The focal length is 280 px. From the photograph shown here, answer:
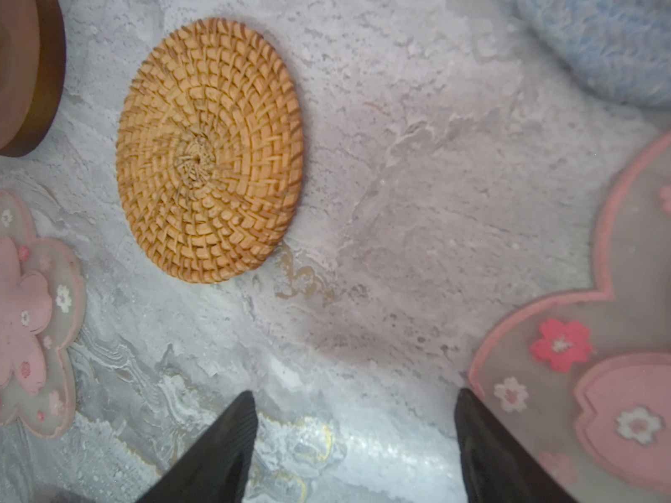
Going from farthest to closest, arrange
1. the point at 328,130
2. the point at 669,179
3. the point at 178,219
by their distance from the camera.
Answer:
the point at 178,219
the point at 328,130
the point at 669,179

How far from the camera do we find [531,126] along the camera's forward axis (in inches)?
3.29

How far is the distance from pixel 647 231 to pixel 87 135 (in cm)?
25.3

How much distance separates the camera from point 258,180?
11.8cm

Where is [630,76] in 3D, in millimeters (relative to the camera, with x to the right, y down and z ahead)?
(82, -45, 73)

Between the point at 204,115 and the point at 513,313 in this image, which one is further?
the point at 204,115

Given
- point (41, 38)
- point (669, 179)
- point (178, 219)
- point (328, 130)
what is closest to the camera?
point (669, 179)

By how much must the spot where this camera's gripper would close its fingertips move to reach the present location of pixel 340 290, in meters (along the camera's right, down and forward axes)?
(-0.004, -0.035, 0.015)

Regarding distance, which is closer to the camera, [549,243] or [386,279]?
[549,243]

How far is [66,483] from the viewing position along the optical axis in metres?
0.191

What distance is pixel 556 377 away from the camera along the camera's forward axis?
0.083m

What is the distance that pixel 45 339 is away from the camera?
0.187 meters

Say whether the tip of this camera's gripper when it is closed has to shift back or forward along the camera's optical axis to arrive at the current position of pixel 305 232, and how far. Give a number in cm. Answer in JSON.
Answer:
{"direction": "forward", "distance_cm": 2.0}

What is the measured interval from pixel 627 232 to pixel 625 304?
0.063 ft

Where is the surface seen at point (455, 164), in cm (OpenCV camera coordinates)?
(4.1, -2.7, 9.3)

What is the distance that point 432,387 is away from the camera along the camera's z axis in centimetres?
9.9

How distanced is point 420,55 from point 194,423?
0.181 m

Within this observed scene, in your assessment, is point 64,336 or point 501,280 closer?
point 501,280

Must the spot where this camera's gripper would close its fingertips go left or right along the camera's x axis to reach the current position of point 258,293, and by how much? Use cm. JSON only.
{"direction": "left", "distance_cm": 4.0}

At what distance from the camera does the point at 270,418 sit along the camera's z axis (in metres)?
0.126

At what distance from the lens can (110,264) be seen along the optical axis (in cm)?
16.5

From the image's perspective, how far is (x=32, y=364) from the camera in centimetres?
19.4

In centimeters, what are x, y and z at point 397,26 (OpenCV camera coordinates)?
(2.2, -7.5, 9.8)

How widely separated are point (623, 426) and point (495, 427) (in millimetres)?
39

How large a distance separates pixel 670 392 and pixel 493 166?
0.076 metres

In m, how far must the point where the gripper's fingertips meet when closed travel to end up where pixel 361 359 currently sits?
0.017

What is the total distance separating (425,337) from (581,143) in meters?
0.074
